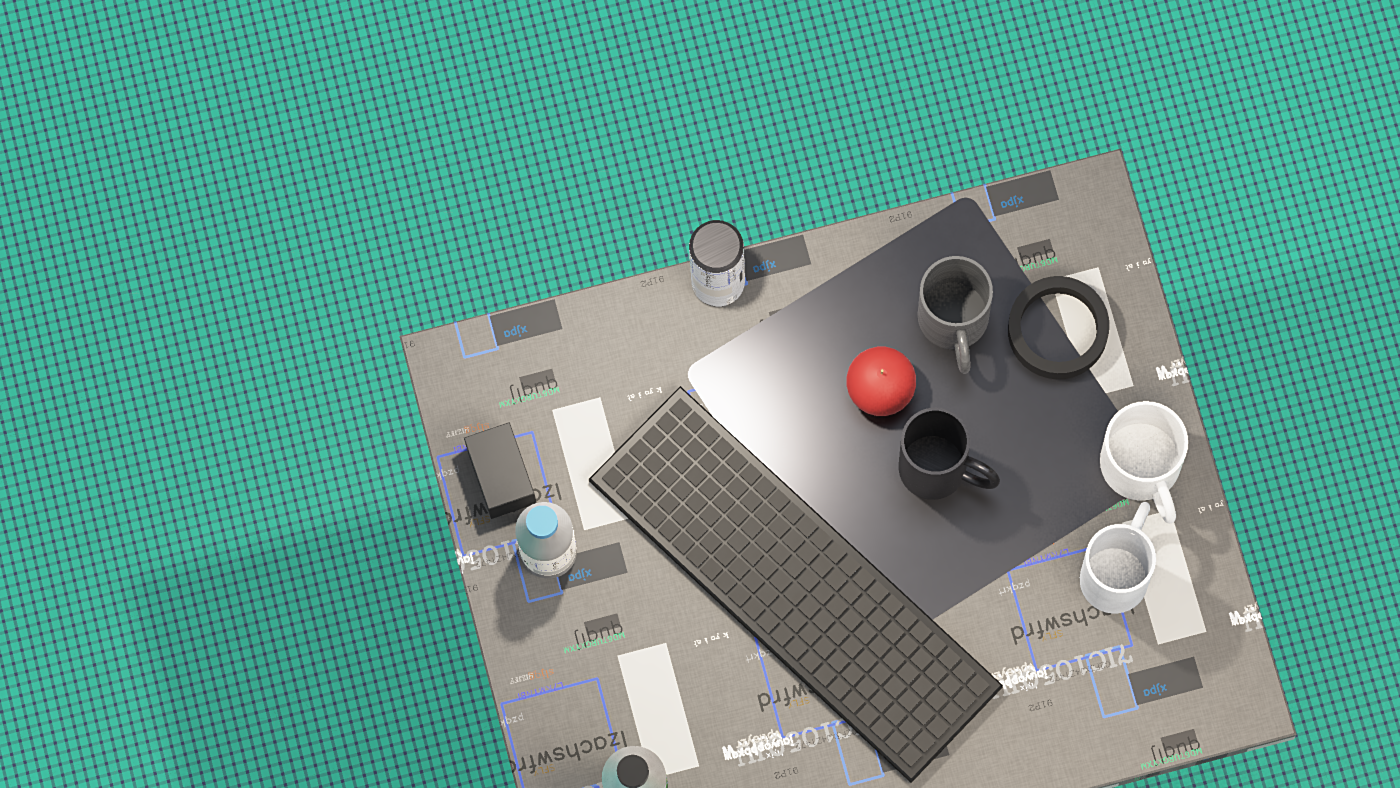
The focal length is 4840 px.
<question>What's the z-distance of the bottle seen at 546,540 from the camera? Answer in m.</question>
<answer>approx. 4.62 m</answer>
<question>Check which of point 546,645 and point 453,558 is farther from the camera.</question>
<answer>point 453,558</answer>
<question>Taking 10 m as the threshold, is the can seen at 717,263 beyond it from the camera?</question>
<answer>no</answer>
<question>Need depth of the mug seen at 1145,454 from the camera. Answer in m.</question>
<answer>approx. 4.75 m</answer>
<question>In the actual world, the bottle seen at 546,540 is how far from the can seen at 717,263? Answer in m.</question>
<answer>approx. 0.32 m</answer>
<question>Any idea how far point 526,546 is from the mug seen at 1145,454? Answer in m.</question>
<answer>approx. 0.62 m</answer>
